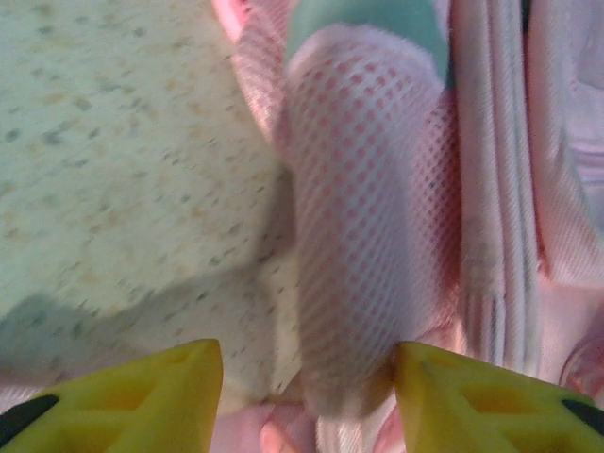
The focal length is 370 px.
range to pixel 32,308 (millimetres) = 91
pixel 18,206 z distance from camera (millimetres) = 89
measured depth of pixel 232,299 (millimetres) = 117
closest between pixel 533,312 and pixel 72,383 = pixel 72,383
dist pixel 56,13 to pixel 18,206 (millimetres) = 49
distance camera to pixel 282,386 (millimetres) = 128
pixel 56,13 depth (from camera) (millimetres) = 90
